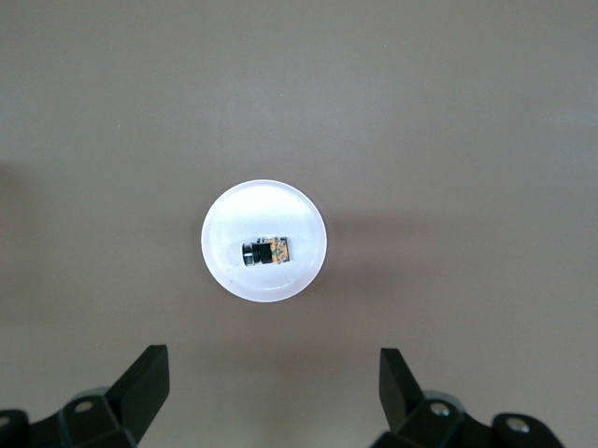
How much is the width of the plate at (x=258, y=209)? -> I'd say 18.6 centimeters.
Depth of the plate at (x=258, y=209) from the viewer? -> Its depth is about 54.1 centimeters.
